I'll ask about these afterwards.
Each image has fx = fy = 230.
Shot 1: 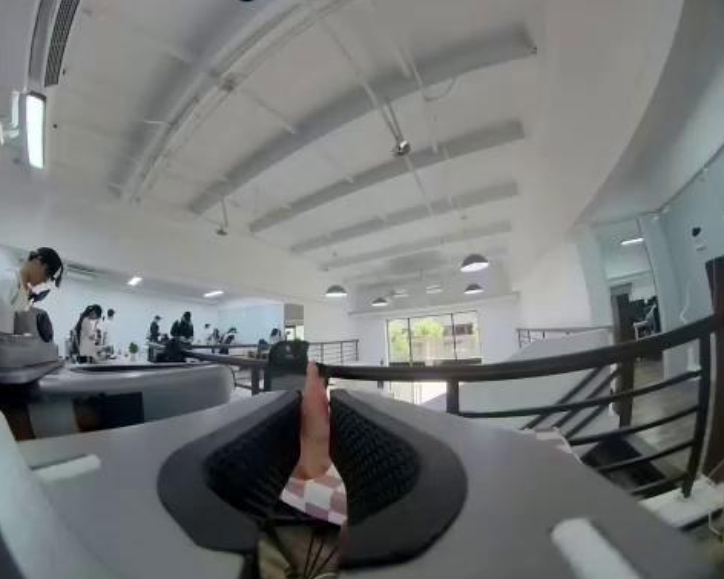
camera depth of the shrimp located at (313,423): 10 centimetres
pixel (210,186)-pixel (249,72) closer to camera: pixel (249,72)
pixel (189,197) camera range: 311 centimetres
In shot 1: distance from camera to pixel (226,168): 276 centimetres
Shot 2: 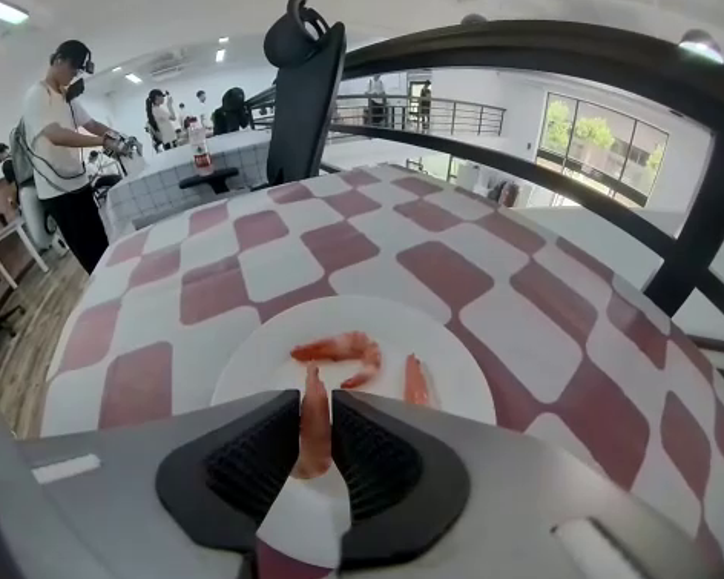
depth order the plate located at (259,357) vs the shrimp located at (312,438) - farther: the plate
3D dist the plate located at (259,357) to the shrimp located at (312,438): 6 centimetres
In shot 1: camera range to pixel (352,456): 9 centimetres
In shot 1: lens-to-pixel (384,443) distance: 7 centimetres
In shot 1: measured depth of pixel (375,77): 193 centimetres
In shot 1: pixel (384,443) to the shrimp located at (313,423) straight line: 4 centimetres
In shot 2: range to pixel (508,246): 25 centimetres
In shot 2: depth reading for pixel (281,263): 22 centimetres
